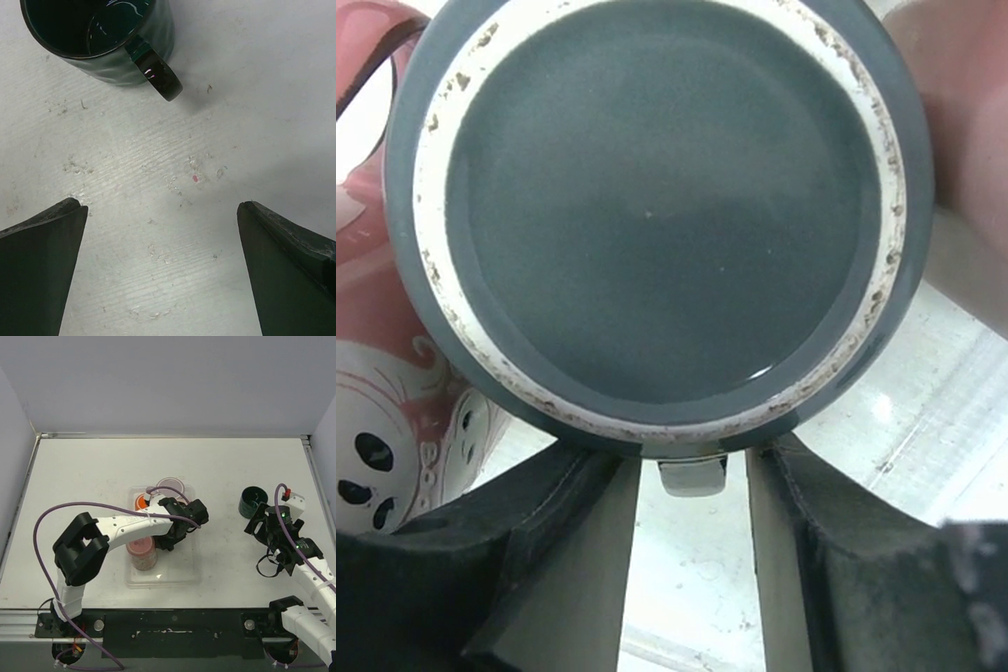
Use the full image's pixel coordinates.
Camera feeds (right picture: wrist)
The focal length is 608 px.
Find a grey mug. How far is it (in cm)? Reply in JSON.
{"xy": [666, 210], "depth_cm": 8.9}
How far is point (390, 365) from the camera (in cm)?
10.3
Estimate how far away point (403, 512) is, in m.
0.098
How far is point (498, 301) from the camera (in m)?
0.093
